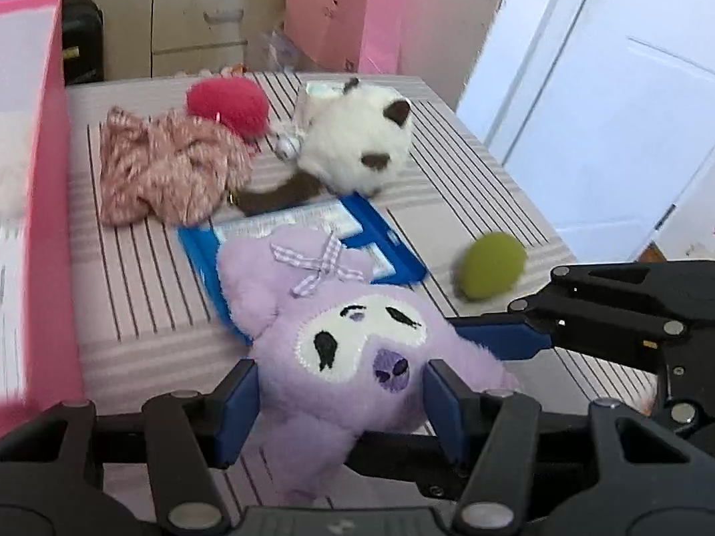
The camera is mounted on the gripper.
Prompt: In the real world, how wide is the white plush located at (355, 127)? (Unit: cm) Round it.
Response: Around 7 cm, I'd say.

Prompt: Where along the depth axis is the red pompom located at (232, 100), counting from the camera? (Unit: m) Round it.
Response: 0.35 m or so.

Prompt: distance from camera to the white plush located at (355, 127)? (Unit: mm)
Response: Looks like 318 mm.

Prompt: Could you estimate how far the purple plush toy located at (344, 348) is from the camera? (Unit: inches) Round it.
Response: Estimated at 6 in.

